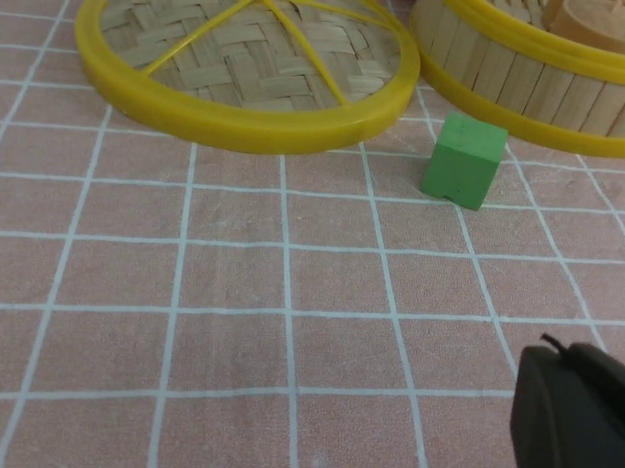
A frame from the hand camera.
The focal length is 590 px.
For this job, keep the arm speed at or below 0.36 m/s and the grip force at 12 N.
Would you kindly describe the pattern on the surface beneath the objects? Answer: It has a grid of pale lines on a pinkish-brown background.
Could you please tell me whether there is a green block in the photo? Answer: Yes, there is.
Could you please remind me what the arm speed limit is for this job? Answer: The arm speed limit is 0.36 m/s.
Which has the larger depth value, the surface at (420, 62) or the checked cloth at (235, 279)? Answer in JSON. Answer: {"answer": "surface at (420, 62)"}
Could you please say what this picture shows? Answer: A small green block sits on a grid-patterned surface near a round woven item with a yellow rim and a yellow-edged basket, with a dark gripper at the lower right.
